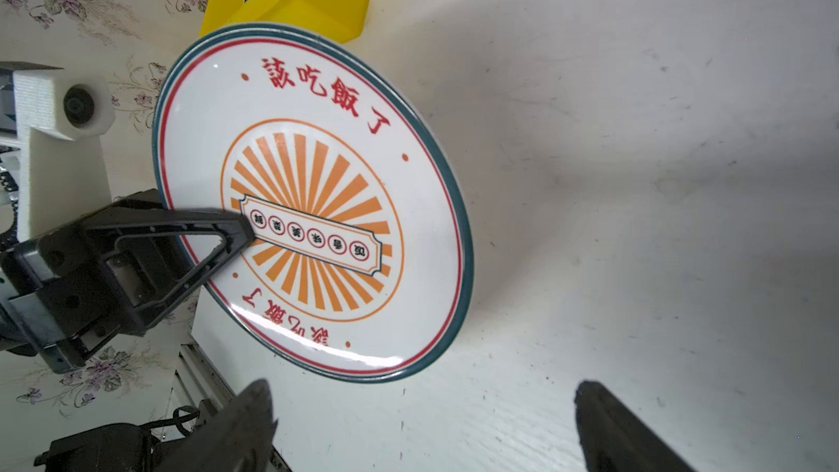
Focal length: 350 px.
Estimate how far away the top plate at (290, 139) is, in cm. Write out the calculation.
Actual span ~ 17.5 cm
Edges: (227, 27), (403, 376)
Span in pixels = sqrt((403 - 227)**2 + (376 - 27)**2) = 391 px
Depth = focal length * actual span / span in pixels = 350 * 17.5 / 391 = 15.7 cm
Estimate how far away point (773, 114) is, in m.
0.127
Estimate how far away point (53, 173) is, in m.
0.184
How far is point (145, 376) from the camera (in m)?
0.623
